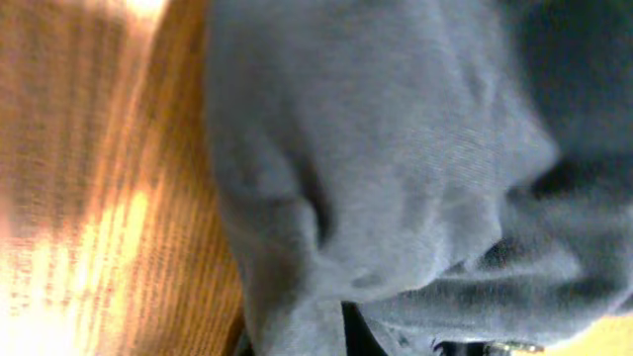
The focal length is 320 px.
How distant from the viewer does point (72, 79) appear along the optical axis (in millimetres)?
68

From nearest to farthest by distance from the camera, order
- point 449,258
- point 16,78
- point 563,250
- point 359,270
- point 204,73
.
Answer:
point 16,78 < point 204,73 < point 359,270 < point 449,258 < point 563,250

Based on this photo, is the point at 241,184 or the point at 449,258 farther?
the point at 449,258

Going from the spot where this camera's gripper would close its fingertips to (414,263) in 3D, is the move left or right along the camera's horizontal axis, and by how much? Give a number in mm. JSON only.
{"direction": "right", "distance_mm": 36}

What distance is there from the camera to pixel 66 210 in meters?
0.075

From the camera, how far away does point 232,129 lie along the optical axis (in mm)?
88

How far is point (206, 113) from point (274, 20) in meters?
0.030

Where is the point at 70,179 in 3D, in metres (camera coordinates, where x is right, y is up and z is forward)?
(-0.057, 0.000, 0.074)

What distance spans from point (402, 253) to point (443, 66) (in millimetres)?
65

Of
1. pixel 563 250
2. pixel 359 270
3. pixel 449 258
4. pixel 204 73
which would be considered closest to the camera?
pixel 204 73

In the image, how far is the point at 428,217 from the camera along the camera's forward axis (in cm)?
11.6

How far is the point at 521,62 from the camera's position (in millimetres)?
126

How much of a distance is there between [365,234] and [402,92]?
0.046 metres

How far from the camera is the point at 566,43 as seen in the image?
0.126 m

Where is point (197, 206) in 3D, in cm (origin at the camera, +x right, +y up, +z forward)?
(-3.6, -0.8, 9.6)

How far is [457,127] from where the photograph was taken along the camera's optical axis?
11.5cm

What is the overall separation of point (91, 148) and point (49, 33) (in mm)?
25

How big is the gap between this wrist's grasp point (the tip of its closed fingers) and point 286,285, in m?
0.008

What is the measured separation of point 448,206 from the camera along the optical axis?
0.393 feet

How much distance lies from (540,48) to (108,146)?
0.153m

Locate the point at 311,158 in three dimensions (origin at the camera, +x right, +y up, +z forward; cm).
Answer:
(-0.2, 0.6, 9.3)

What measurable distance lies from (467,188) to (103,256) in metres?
0.121

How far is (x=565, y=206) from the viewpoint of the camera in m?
0.144

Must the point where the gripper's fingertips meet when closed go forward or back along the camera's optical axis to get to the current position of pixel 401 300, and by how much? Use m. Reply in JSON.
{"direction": "forward", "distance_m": 0.039}

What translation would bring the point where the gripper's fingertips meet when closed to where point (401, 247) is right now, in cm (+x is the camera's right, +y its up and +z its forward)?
(3.0, 1.0, 1.6)

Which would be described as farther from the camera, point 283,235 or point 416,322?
point 416,322

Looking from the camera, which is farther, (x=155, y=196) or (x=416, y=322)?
(x=416, y=322)
